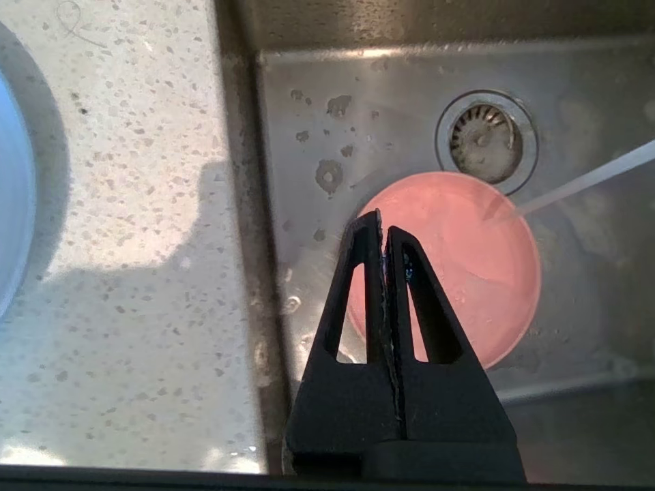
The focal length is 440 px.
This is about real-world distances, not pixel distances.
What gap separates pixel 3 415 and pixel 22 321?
4.5cm

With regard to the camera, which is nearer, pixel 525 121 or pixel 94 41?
pixel 94 41

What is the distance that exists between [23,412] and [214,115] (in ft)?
0.564

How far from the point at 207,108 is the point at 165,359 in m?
0.129

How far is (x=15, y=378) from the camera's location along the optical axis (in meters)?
0.213

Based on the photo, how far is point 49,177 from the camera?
8.52 inches

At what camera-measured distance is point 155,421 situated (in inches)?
8.67

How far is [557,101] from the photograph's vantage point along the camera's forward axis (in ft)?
1.576

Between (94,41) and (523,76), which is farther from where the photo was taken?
(523,76)

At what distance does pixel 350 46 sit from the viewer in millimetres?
456

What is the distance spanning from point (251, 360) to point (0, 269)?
12.5 centimetres

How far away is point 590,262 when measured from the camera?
47.5 cm

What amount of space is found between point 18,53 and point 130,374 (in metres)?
0.165

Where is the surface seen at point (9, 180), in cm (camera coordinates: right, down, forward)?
(-15.0, -3.1, 21.1)

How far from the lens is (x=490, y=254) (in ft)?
1.497

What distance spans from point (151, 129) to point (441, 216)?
311 millimetres

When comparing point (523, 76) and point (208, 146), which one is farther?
point (523, 76)

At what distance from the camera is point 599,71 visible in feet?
1.595

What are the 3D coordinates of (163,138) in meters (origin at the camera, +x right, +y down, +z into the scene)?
(-0.082, -0.054, 0.225)

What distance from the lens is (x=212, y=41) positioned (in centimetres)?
23.0

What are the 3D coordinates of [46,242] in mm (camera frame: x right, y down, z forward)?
(-135, -1, 215)
